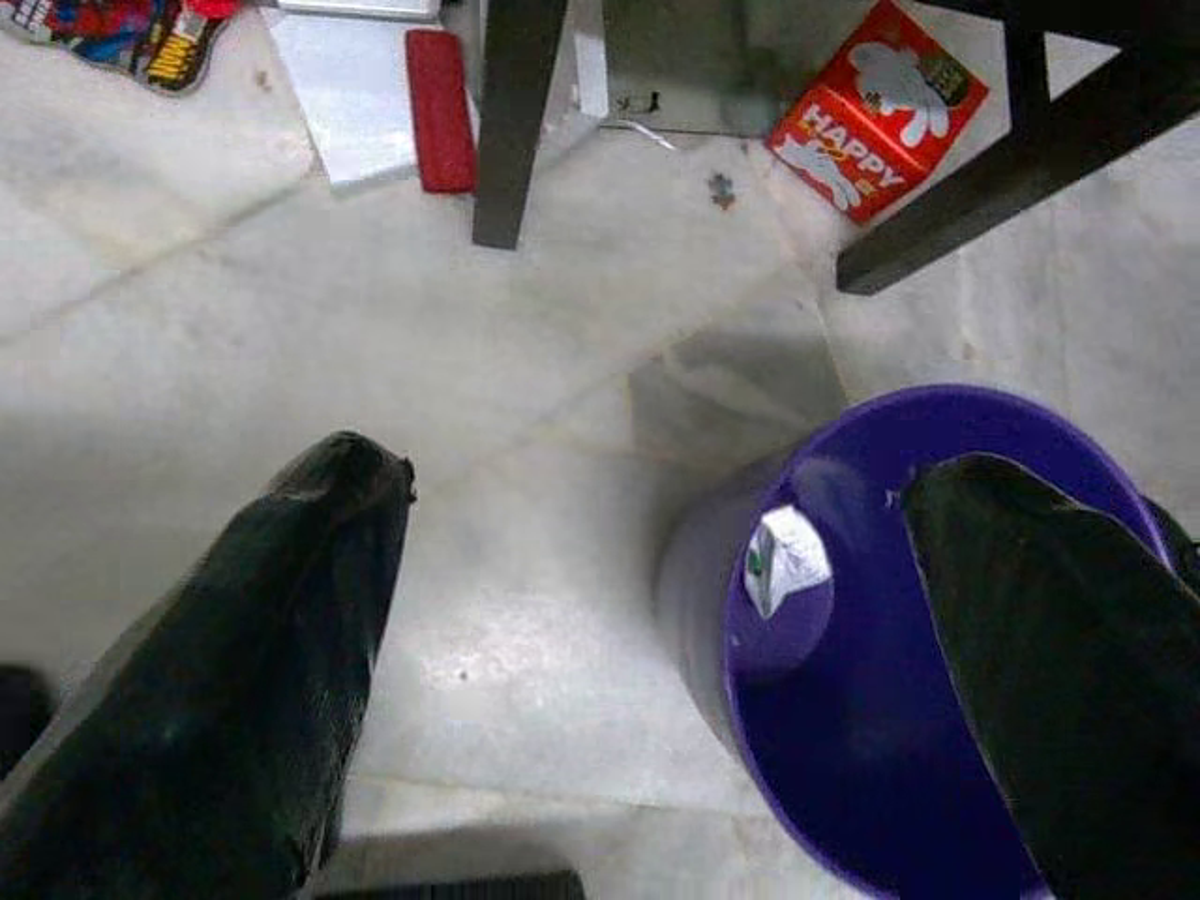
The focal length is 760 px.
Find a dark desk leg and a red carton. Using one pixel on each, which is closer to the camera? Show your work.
Dark desk leg: at (1144, 92), depth ≈ 41.0 cm
Red carton: at (889, 104), depth ≈ 62.0 cm
Depths: 41.0 < 62.0
Closer: dark desk leg
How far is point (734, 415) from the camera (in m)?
0.670
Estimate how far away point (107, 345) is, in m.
0.572
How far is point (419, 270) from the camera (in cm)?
62.3
